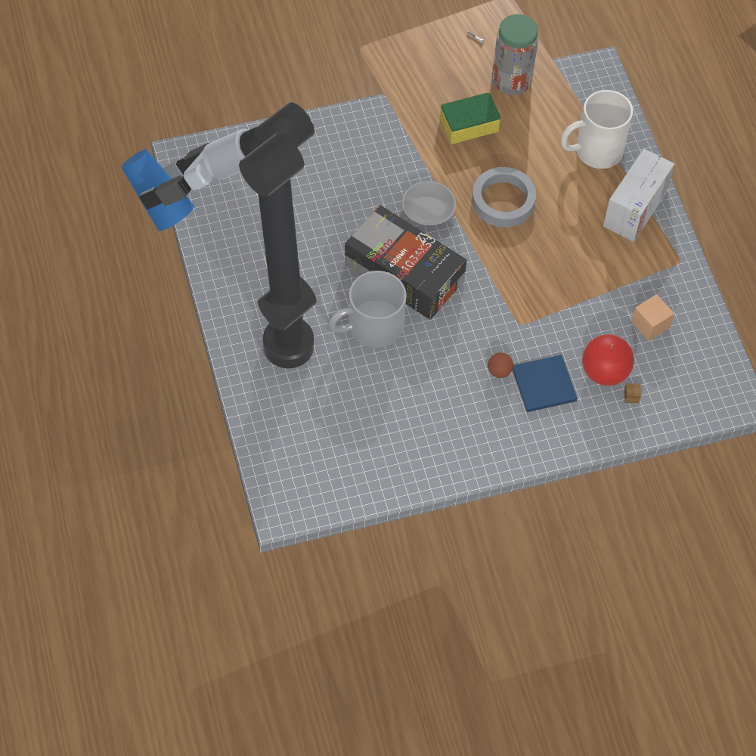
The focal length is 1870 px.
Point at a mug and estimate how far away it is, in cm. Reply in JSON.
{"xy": [602, 129], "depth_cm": 302.3}
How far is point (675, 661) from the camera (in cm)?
345.0
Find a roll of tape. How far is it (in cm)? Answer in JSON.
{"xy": [506, 178], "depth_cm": 308.4}
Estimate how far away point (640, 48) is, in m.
4.161
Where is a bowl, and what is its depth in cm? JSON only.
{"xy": [429, 202], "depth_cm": 306.6}
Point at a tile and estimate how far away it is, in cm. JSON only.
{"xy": [544, 383], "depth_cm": 289.9}
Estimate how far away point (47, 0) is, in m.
4.187
